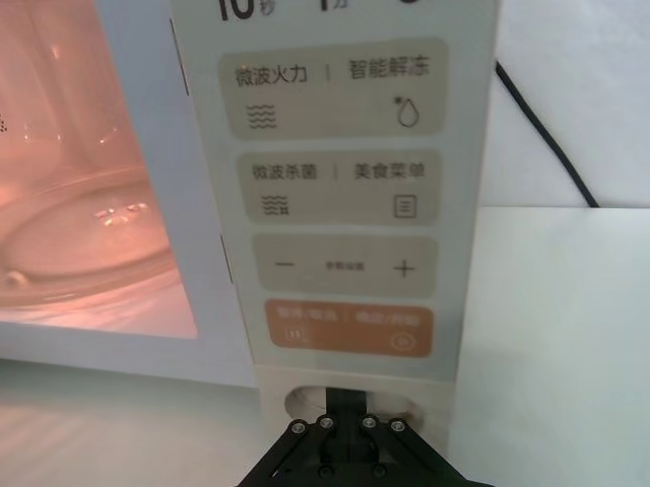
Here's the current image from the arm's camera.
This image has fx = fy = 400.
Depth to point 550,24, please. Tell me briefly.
Looks like 32.3 cm.
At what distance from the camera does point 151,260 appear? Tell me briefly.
Looks like 27.5 cm.
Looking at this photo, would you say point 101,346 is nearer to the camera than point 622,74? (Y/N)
Y.
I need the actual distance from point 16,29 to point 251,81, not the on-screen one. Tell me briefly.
About 44.5 cm.
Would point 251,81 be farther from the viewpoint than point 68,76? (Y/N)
N.
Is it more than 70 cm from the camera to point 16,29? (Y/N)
N.
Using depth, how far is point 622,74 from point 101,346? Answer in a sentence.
They're about 43.8 cm apart.
